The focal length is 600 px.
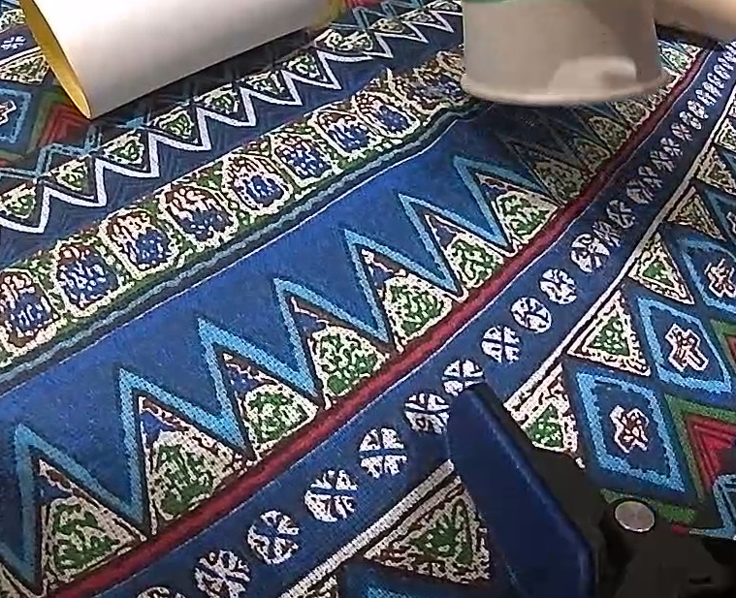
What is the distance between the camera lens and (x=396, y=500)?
12.3 cm

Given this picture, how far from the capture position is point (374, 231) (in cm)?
16.3

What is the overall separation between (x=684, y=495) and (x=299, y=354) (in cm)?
10.7

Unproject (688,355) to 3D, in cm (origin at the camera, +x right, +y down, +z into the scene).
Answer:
(9.5, 1.9, 15.6)

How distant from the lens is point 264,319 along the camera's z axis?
0.463 feet

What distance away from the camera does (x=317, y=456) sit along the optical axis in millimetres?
125

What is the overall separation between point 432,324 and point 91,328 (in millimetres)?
83

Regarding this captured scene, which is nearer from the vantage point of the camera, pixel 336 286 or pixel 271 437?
pixel 271 437

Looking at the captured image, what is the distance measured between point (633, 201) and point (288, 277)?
12.1 centimetres

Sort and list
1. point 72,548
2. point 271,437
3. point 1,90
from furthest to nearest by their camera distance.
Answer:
point 1,90 > point 271,437 > point 72,548

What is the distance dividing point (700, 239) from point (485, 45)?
99 millimetres

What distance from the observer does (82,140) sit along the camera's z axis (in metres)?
0.17

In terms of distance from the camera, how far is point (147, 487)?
11.4 centimetres

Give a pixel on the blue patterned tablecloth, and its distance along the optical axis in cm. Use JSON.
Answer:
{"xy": [109, 289], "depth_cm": 13.8}

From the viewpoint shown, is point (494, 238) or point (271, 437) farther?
point (494, 238)

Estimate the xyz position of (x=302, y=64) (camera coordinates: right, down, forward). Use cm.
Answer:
(-2.1, -8.3, 20.0)

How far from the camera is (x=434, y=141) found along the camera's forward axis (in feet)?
0.61

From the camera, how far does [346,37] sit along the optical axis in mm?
217
